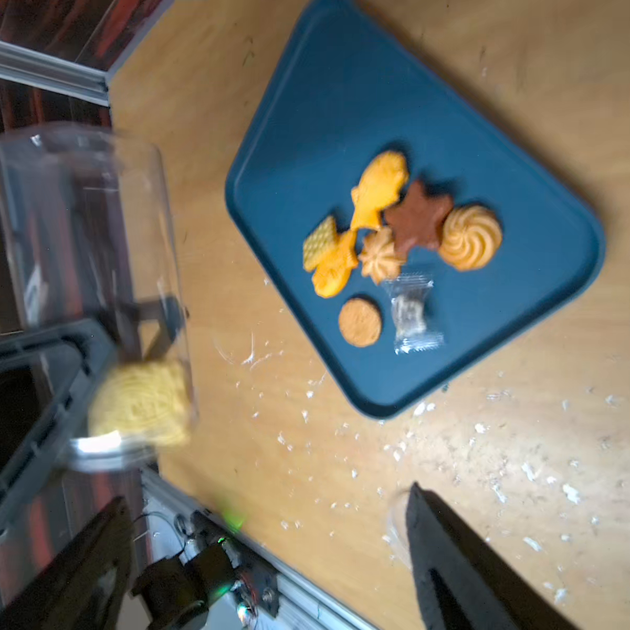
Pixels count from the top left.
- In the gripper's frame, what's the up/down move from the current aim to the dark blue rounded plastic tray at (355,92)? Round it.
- 11 cm up
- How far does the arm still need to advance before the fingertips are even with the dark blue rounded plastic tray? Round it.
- 28 cm
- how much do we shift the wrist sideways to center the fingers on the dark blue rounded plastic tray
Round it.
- 7 cm to the right
